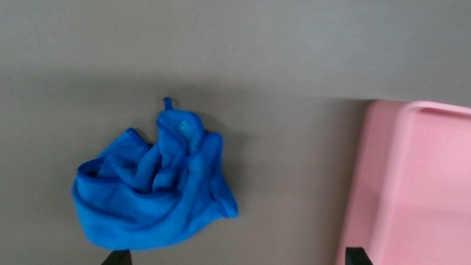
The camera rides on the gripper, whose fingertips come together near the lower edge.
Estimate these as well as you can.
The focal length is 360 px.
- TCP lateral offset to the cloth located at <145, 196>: Left: 9 cm
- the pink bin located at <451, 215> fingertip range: 29 cm
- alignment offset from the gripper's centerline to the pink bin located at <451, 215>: Right: 20 cm, then down: 6 cm
